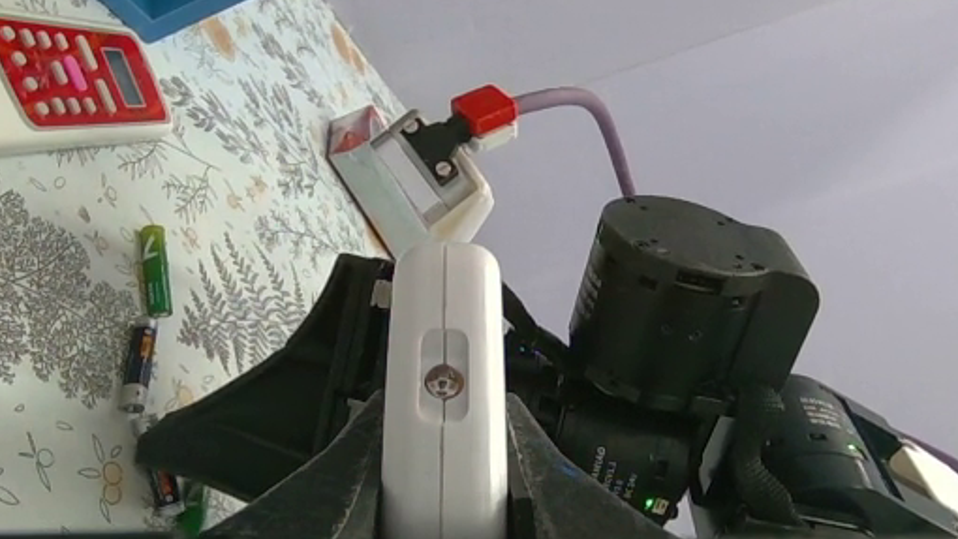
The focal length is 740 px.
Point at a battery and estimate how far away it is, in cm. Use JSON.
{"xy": [154, 261], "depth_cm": 33.2}
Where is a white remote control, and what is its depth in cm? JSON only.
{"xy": [4, 83], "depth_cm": 26.3}
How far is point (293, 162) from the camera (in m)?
0.528
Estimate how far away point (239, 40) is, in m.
0.498
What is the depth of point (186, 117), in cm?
40.8
